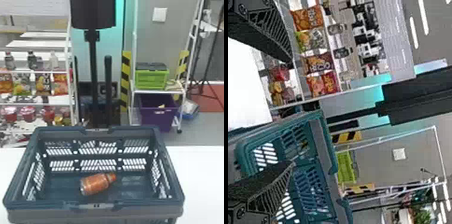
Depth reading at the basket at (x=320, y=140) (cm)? 55 cm
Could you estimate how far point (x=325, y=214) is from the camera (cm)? 59 cm
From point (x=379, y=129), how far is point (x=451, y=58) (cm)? 293 cm
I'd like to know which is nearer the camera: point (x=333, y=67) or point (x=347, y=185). point (x=333, y=67)
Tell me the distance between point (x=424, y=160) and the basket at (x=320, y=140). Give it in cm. 194 cm
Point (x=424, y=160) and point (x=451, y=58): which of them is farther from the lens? point (x=451, y=58)
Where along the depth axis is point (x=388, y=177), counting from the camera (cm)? 228 cm
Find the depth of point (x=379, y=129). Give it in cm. 224 cm
